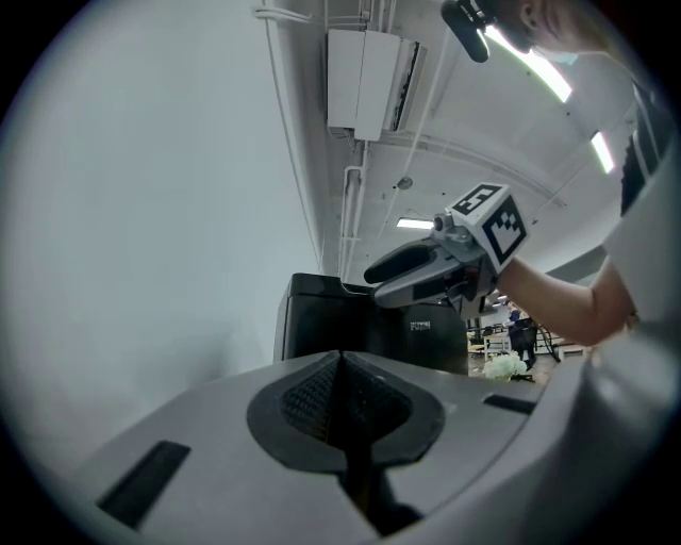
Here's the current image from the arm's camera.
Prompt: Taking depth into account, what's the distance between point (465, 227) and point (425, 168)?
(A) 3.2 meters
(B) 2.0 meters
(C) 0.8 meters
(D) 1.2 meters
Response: A

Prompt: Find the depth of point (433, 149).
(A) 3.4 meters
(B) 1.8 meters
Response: B

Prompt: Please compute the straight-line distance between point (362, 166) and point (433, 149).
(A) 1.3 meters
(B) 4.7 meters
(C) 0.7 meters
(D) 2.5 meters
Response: A

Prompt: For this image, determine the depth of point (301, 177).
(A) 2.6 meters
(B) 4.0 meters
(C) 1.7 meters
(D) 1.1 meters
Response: D

